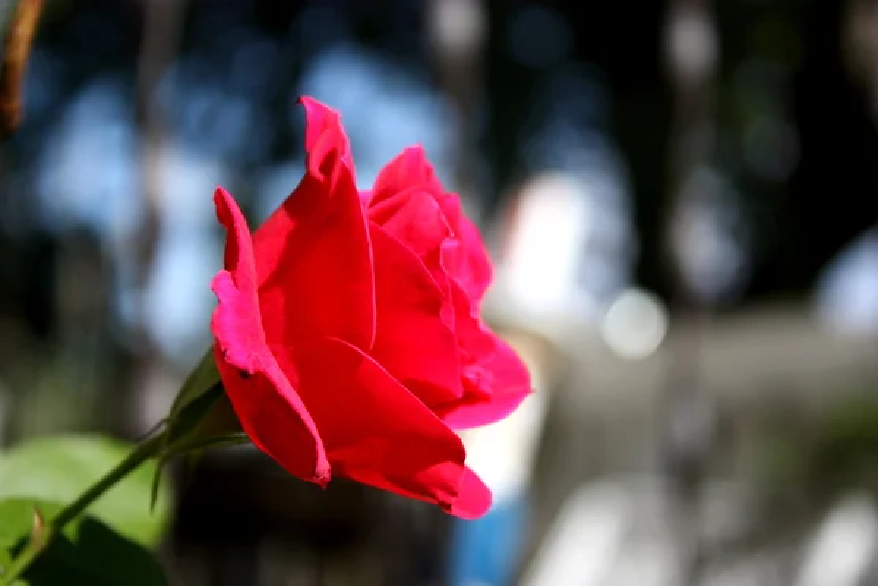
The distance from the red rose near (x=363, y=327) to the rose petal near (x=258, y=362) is 27mm.
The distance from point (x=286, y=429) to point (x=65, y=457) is 127mm.
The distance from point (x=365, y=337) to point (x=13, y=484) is 122mm.
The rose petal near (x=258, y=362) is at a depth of 270mm.
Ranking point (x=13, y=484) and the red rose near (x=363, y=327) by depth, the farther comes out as point (x=13, y=484).
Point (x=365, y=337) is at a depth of 290mm.
